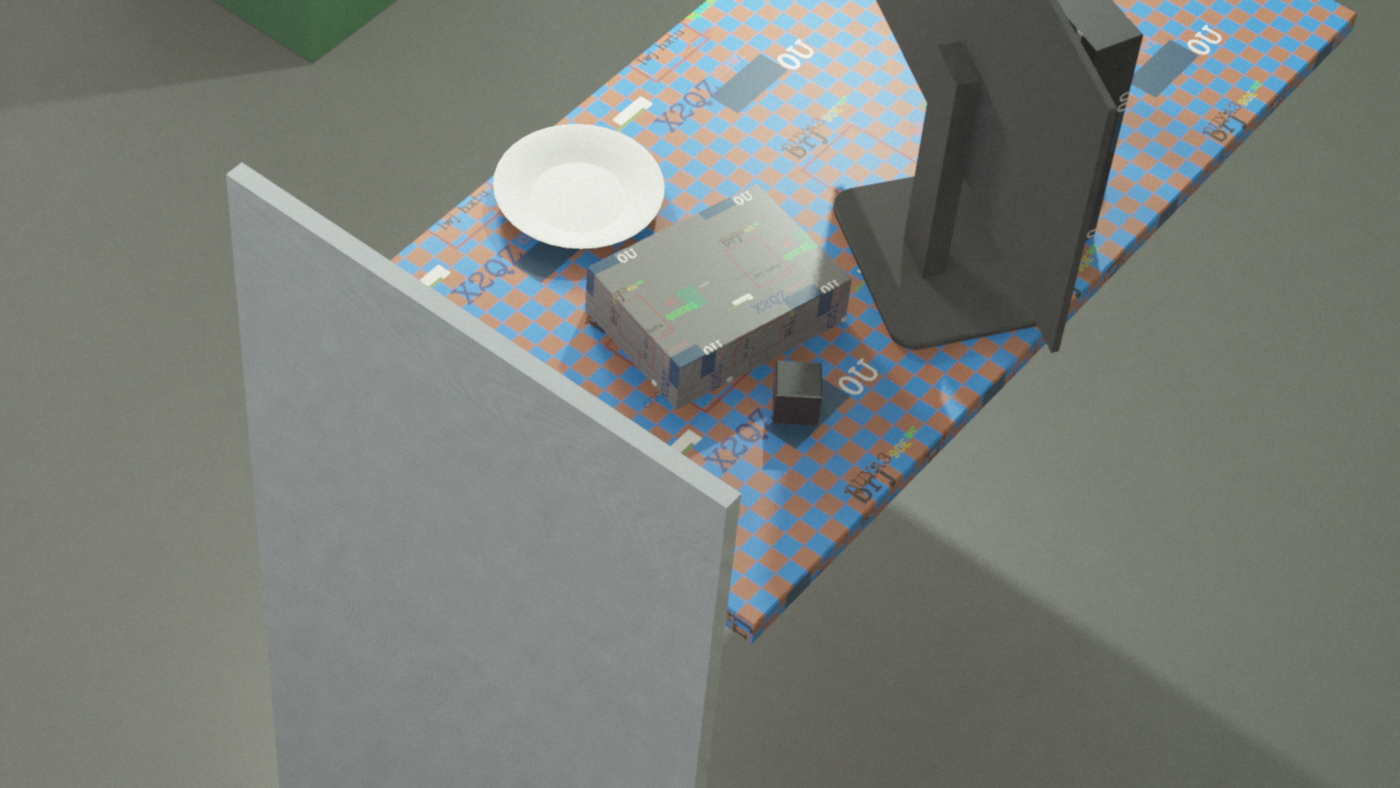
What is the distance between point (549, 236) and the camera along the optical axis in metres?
2.96

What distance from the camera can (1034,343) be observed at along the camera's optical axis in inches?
115.53

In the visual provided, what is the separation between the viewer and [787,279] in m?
2.88

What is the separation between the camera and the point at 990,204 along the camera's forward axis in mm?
2806

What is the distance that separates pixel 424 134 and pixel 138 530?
0.79 meters

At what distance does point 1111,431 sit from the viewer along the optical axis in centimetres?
395.1

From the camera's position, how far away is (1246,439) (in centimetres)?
395.7

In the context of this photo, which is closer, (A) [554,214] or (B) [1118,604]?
(A) [554,214]

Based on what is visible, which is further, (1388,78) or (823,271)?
(1388,78)

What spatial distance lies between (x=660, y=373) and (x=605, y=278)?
4.32 inches

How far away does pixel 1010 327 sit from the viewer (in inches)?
115.33

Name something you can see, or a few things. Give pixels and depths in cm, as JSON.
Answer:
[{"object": "plate", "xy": [578, 186], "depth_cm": 302.1}, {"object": "cube", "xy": [797, 393], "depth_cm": 281.1}]

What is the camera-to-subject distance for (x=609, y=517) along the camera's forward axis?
8.418 feet

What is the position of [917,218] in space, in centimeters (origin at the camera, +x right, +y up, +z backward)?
(21.7, 17.5, -294.0)

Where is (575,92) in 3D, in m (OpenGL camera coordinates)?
(-0.181, 0.439, -4.297)

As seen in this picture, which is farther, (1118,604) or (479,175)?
(479,175)

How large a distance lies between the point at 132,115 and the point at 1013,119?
73.61 inches

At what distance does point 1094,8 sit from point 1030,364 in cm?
124.0
